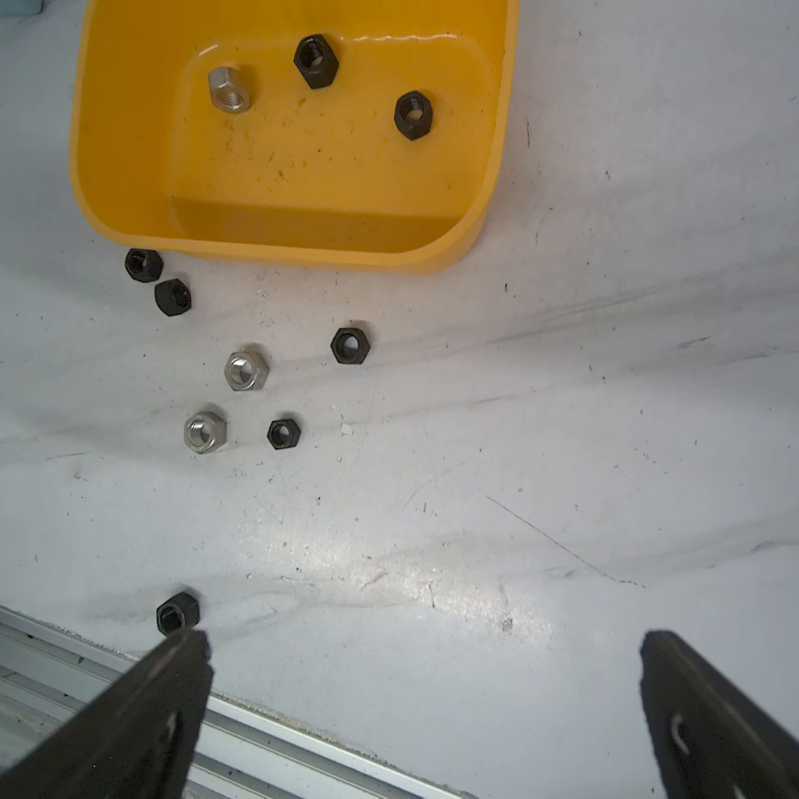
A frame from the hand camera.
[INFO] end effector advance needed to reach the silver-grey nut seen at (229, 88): 274 millimeters
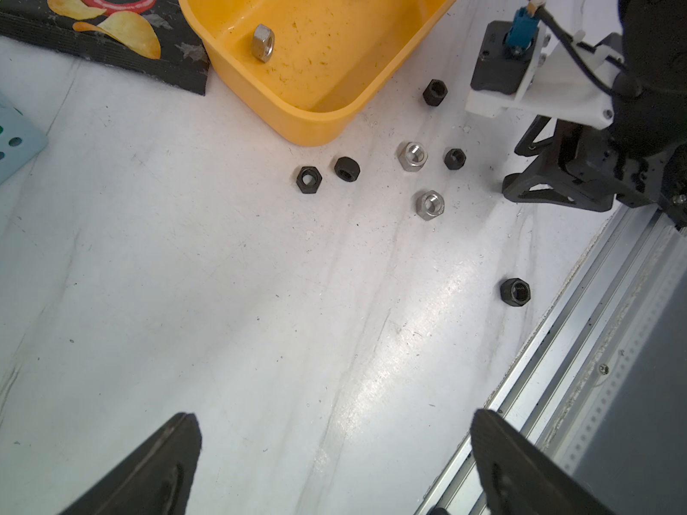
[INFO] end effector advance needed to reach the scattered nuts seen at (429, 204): 217 millimeters
